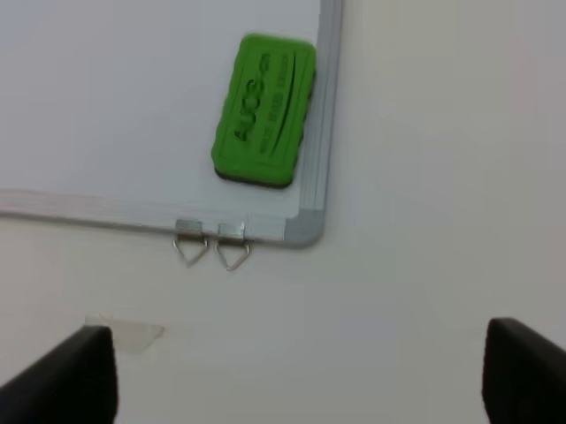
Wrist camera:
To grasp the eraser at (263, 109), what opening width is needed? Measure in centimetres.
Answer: 6 centimetres
